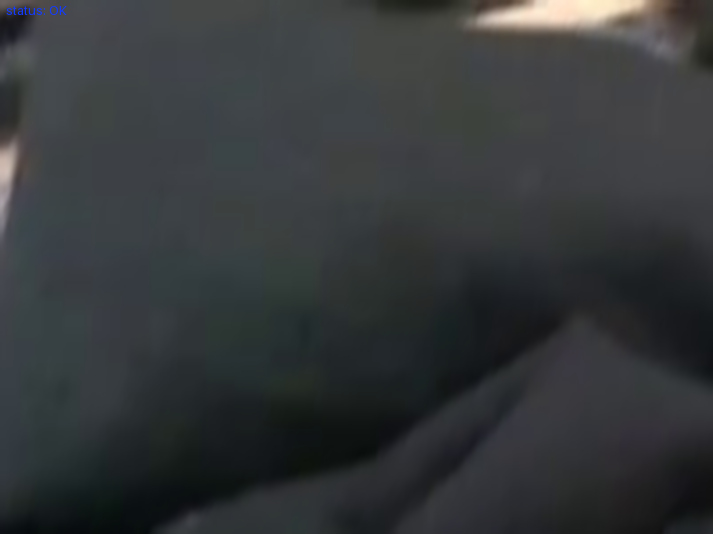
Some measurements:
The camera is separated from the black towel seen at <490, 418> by 13 centimeters.
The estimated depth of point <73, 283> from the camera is 17 centimeters.
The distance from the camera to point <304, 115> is 18 centimeters.
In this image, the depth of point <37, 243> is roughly 18 centimeters.
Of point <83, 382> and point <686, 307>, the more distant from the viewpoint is point <83, 382>.
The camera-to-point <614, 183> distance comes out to 16 centimeters.
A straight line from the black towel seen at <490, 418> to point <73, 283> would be 7 centimeters long.
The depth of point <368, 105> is 18 centimeters.
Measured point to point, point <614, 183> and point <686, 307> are 2 centimeters apart.
